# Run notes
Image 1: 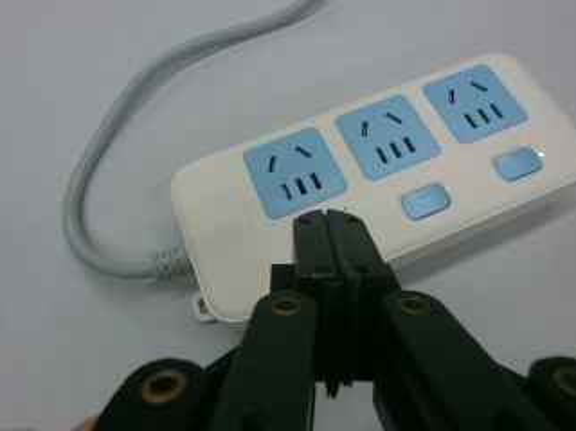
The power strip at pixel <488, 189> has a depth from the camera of 15 cm.
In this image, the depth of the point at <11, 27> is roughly 25 cm.
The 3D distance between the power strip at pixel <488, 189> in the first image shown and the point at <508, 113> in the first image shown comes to 4 cm.
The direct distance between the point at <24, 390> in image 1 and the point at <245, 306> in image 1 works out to 10 cm.
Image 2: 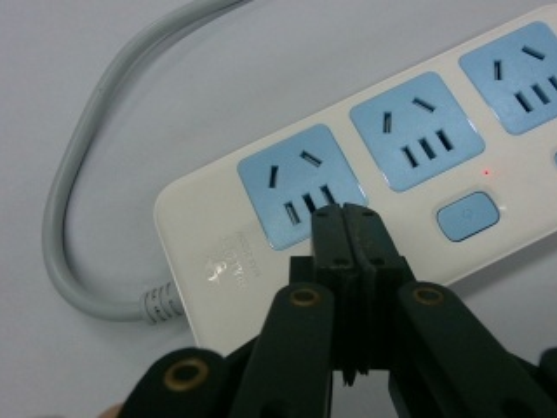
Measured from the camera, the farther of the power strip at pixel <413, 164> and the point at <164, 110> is the point at <164, 110>.
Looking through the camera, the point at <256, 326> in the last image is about 11 cm away.
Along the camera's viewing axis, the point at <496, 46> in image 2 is 12 cm out.
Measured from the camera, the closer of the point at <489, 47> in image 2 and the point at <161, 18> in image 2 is the point at <489, 47> in image 2.
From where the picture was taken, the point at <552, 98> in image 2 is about 12 cm away.
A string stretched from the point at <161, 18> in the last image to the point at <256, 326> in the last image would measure 15 cm.
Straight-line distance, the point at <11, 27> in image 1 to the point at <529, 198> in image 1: 31 cm.
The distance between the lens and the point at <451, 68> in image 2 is 12 cm.
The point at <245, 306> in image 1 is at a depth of 14 cm.
